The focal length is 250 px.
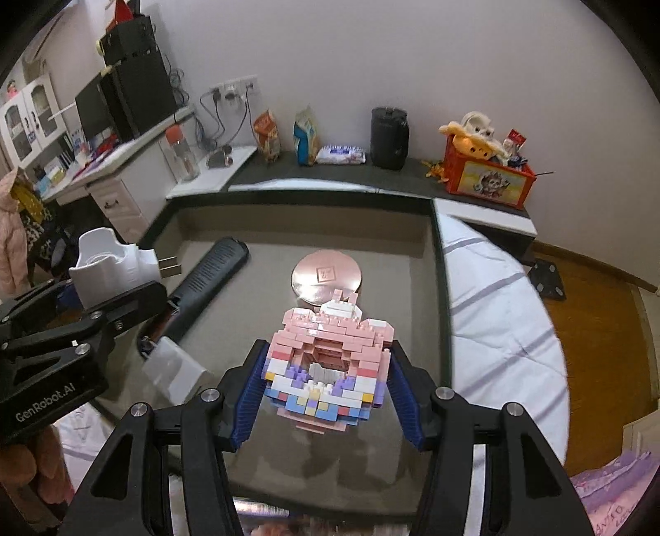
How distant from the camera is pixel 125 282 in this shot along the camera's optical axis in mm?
100

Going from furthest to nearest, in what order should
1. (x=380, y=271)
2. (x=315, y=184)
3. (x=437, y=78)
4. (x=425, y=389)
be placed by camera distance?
1. (x=437, y=78)
2. (x=315, y=184)
3. (x=380, y=271)
4. (x=425, y=389)

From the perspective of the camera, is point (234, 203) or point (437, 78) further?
point (437, 78)

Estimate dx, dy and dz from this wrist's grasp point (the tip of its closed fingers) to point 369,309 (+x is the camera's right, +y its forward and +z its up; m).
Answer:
(0.034, 0.074, 0.015)

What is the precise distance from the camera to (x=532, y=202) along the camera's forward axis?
2.889 ft

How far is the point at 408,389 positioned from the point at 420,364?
0.327 feet

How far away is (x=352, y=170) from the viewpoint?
0.88 meters

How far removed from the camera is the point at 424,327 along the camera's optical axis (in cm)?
18.0

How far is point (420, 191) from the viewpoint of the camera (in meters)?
0.79

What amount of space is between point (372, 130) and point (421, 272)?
0.80 meters

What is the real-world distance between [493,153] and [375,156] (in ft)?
1.44

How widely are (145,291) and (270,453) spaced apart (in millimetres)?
130

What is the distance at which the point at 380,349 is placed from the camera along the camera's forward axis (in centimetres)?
9.5

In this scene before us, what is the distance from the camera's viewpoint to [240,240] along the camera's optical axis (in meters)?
0.26

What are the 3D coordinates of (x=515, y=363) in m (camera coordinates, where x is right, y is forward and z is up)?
(0.156, 0.158, -0.066)

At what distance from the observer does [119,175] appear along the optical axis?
633 mm

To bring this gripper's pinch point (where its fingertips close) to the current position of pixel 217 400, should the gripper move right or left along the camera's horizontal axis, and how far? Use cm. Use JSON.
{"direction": "left", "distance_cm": 3.6}

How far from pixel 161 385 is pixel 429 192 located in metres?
0.89

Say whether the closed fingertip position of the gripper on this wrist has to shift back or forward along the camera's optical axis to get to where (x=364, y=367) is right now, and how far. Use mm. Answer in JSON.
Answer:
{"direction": "back", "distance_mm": 38}

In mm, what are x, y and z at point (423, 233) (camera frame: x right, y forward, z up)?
(89, 218, 45)

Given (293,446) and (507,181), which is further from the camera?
(507,181)

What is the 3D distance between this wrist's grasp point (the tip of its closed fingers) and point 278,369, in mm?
40

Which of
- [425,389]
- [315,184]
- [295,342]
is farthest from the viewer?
[315,184]

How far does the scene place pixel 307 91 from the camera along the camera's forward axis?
31.22 inches

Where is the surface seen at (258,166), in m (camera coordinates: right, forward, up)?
(-0.283, 0.971, 0.491)

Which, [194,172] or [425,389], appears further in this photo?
[194,172]

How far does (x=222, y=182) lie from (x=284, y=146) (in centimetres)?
34.3
